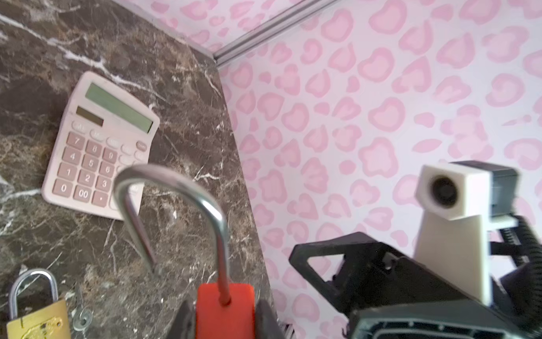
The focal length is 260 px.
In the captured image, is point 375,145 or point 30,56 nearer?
point 30,56

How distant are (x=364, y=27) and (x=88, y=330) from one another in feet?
2.400

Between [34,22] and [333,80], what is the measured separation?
23.54 inches

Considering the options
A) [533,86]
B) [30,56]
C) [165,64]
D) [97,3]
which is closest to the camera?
[30,56]

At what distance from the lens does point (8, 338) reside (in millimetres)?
180

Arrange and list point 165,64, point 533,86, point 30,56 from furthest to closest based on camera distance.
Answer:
point 533,86 → point 165,64 → point 30,56

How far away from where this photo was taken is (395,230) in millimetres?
673

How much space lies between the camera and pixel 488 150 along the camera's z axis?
612 mm

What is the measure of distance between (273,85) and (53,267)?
0.624 meters

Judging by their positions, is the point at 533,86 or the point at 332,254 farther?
the point at 533,86

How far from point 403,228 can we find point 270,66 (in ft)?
1.608

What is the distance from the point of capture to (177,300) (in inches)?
14.77

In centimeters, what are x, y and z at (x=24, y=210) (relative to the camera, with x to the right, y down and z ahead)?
(-23.6, 3.8, 21.6)

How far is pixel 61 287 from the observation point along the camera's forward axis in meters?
0.233

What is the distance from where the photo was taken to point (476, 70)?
0.605 metres

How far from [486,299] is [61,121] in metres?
0.386

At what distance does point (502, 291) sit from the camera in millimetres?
232

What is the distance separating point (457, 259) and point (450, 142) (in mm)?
497

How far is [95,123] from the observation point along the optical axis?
0.282 metres

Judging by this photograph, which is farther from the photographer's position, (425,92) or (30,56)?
(425,92)

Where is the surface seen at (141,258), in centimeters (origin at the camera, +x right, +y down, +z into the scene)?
(-17.4, 11.1, 33.0)

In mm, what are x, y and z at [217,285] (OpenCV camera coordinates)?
(-18, 36, 86)

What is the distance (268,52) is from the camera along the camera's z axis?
2.379ft
